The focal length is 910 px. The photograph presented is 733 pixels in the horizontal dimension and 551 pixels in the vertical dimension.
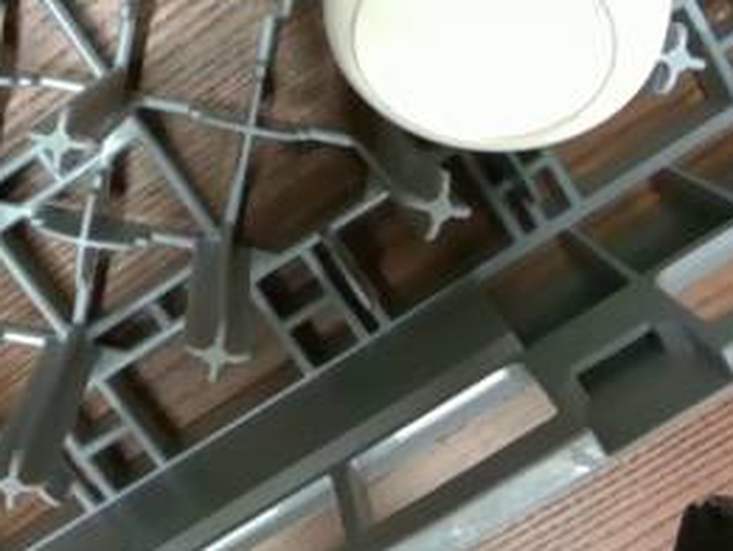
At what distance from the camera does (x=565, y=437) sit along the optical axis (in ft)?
0.633

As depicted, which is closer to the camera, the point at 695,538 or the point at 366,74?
the point at 695,538

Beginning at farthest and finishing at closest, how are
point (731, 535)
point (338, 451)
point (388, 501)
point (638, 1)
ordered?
point (338, 451) > point (388, 501) > point (638, 1) > point (731, 535)

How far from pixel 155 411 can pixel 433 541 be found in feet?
0.391

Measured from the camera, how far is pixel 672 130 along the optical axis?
27.1 centimetres

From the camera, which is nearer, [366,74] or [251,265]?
[366,74]

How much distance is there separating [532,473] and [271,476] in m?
0.078

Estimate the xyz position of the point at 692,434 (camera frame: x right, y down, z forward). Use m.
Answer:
(0.104, 0.051, 0.316)

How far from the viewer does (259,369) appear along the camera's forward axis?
0.918 feet

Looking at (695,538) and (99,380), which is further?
(99,380)

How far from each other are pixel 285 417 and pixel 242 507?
3.4cm

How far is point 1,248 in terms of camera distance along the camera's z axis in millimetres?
249

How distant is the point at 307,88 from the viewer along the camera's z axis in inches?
10.24

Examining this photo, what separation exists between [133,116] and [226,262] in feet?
0.159

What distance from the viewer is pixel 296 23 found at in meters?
0.254

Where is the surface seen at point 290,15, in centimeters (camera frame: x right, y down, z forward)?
(-2.2, -7.3, 25.2)

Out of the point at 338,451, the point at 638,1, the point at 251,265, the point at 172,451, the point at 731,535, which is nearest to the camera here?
the point at 731,535

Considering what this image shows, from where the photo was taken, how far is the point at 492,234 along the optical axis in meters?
0.274

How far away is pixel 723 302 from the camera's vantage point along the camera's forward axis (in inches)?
8.12

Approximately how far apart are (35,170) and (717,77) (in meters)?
0.193

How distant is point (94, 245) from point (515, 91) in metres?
0.125

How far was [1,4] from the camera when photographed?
0.235 metres

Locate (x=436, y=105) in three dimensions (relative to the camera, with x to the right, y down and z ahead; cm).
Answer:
(1.2, -3.1, 16.6)
